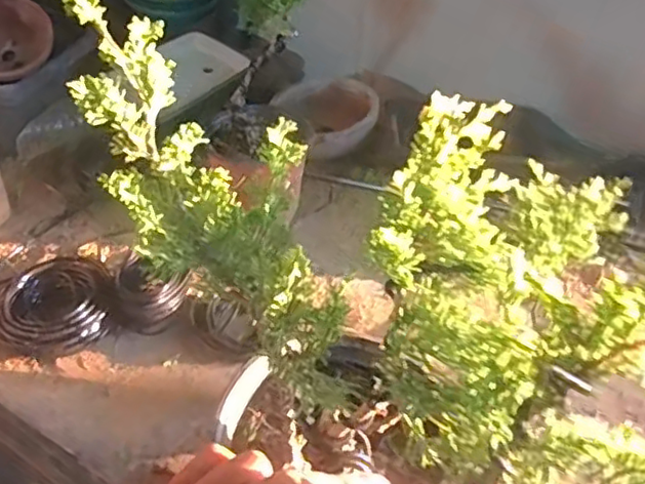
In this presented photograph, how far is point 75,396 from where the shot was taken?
50.5 cm

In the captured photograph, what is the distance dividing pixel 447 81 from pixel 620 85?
181 millimetres

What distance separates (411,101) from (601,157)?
218mm

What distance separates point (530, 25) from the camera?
2.547 feet

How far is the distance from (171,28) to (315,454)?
2.277 feet

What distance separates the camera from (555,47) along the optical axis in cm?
77.5

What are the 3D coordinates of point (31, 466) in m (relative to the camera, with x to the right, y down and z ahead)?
(-0.238, 0.182, 0.525)

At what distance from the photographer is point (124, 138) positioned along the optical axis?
0.247 meters

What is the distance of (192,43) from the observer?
32.56 inches

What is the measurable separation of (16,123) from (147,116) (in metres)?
0.472

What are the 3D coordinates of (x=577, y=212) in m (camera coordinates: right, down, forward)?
(0.102, -0.013, 0.286)

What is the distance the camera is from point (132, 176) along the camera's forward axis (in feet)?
0.795

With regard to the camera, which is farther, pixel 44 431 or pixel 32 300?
pixel 32 300

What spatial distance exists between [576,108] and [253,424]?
58.8cm

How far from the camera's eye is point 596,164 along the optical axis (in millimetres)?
788

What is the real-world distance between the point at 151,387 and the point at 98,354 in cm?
5.6

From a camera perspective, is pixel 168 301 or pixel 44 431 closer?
pixel 44 431

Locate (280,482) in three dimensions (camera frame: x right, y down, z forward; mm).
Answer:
(-19, 97, 277)

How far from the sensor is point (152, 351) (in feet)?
1.782

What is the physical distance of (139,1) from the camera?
2.827 feet
